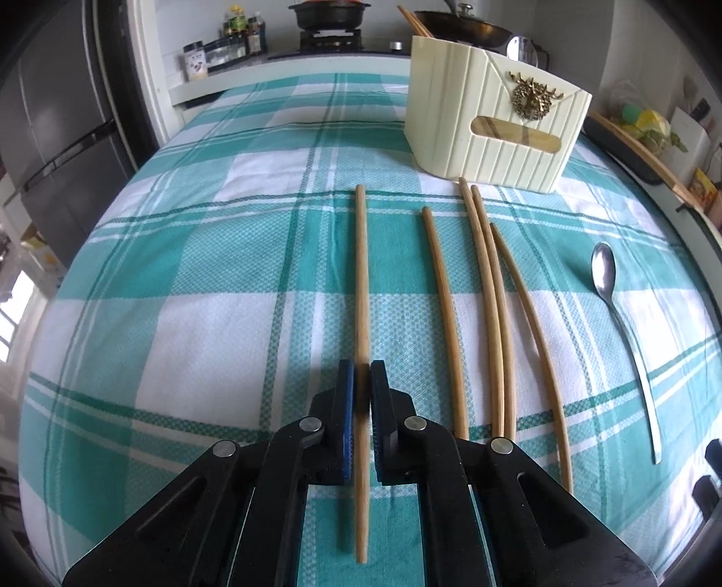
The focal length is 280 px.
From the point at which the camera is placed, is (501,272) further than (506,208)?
No

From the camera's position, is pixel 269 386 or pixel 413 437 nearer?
pixel 413 437

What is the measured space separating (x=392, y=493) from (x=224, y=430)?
80 mm

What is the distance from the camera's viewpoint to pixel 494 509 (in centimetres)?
4.7

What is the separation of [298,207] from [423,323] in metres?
0.125

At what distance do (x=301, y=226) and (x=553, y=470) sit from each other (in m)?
0.211

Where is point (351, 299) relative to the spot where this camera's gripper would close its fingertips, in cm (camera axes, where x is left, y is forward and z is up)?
(0.4, 2.0, 3.5)

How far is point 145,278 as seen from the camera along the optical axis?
0.519 feet

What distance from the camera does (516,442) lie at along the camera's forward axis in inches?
4.14

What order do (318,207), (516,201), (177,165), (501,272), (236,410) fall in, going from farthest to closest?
(177,165) > (516,201) > (318,207) > (501,272) > (236,410)

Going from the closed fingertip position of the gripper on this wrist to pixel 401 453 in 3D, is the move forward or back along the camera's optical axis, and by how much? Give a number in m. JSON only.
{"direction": "back", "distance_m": 0.061}

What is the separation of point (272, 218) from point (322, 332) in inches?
3.91

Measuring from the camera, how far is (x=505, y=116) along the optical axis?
16.6 centimetres

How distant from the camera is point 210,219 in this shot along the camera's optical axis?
0.191 meters

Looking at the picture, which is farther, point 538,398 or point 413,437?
point 538,398

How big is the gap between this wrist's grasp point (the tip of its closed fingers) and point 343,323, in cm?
2.6

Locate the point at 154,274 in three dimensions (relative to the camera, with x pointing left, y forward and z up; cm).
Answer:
(14.7, 16.0, 1.8)

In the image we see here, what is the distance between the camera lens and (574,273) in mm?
167

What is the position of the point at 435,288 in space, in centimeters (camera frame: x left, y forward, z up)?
(-4.4, 15.6, 0.6)

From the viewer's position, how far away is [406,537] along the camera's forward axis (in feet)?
0.272

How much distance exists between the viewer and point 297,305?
0.147m

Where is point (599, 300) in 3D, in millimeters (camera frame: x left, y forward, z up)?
(-182, 153, -1)

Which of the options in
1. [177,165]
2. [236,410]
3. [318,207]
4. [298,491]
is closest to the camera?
[298,491]

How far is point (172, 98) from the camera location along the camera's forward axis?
1.456 ft

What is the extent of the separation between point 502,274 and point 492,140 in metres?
0.121

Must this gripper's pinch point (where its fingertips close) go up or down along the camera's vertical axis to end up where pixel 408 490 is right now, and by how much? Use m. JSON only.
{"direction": "down", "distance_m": 0.045}
